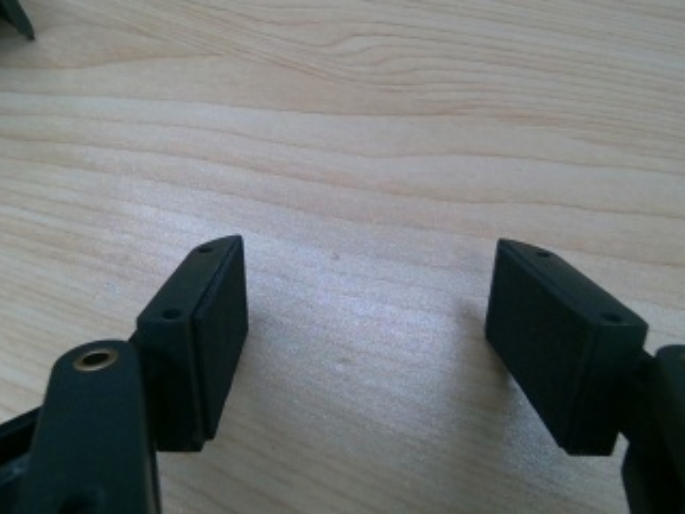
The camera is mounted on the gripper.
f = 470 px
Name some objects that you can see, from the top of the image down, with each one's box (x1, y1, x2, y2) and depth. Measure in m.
black plastic object: [131, 236, 248, 452], 0.073 m
black plastic object: [17, 341, 158, 514], 0.056 m

